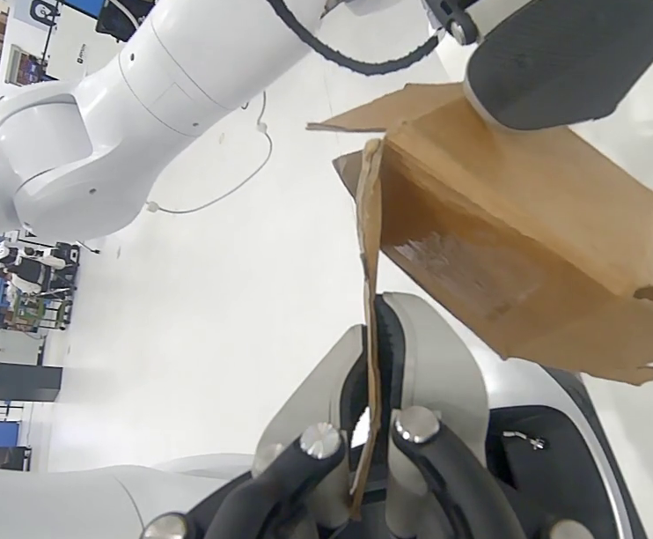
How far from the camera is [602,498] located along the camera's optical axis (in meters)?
0.522

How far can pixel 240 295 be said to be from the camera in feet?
7.228

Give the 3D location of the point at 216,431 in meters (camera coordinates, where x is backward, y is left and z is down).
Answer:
(-2.061, 0.523, 0.795)

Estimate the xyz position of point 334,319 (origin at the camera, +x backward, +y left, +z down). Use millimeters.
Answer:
(-1627, -53, 186)

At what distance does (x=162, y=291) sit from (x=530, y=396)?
2834mm

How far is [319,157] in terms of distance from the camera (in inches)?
78.25

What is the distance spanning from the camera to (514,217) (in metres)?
0.111

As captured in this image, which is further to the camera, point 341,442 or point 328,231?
point 328,231

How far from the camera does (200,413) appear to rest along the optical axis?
222.6 cm

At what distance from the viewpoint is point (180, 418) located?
7.837ft

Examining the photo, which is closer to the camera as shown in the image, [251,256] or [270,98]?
[251,256]

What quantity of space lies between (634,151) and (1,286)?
233.58 inches

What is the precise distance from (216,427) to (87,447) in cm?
220.4

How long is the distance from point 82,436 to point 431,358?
443.3cm

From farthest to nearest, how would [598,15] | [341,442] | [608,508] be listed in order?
[608,508] → [598,15] → [341,442]

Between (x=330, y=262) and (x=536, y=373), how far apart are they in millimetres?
1170

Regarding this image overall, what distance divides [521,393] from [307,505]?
0.634 m

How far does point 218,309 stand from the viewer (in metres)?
2.342

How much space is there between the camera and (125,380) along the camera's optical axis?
126.42 inches

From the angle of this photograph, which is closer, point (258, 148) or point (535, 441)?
point (535, 441)

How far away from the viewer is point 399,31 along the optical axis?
181.9cm

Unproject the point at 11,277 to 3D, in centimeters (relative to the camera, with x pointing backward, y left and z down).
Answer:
(-490.4, 349.7, 8.1)

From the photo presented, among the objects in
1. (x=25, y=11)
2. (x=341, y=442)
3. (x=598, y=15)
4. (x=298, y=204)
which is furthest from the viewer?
(x=25, y=11)
